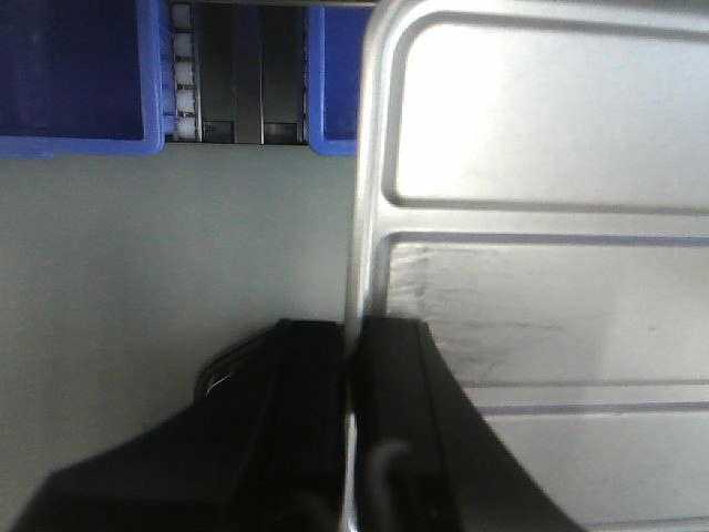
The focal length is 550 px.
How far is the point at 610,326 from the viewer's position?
0.14 meters

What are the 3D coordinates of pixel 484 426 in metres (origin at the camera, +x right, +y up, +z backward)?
(0.021, -0.027, -0.080)

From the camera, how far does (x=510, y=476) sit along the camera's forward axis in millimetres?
69

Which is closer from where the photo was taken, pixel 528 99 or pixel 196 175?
pixel 528 99

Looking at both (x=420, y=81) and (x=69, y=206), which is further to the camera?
(x=69, y=206)

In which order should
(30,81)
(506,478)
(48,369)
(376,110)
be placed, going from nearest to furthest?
(506,478) → (376,110) → (30,81) → (48,369)

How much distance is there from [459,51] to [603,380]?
93 millimetres

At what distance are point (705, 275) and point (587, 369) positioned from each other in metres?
0.04

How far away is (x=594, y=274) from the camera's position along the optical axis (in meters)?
0.14

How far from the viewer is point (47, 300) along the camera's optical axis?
100.3cm

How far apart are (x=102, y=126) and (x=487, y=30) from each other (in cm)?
90.7

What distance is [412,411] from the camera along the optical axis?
0.08 metres

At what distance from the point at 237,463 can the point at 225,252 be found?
0.88 metres

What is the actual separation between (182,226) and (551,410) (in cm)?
83.9

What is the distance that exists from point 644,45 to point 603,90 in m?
0.01

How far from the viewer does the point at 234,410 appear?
79mm

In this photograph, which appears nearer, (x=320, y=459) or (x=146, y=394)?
(x=320, y=459)

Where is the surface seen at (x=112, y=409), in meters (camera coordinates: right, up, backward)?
(-0.395, -0.290, -0.946)

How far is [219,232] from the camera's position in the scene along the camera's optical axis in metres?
0.92

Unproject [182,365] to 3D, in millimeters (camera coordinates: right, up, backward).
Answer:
(-281, -218, -963)

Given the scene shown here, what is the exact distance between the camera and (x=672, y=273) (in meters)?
0.14

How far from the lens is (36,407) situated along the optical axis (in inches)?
41.79

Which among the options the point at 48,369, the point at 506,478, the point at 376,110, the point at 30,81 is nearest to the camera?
the point at 506,478
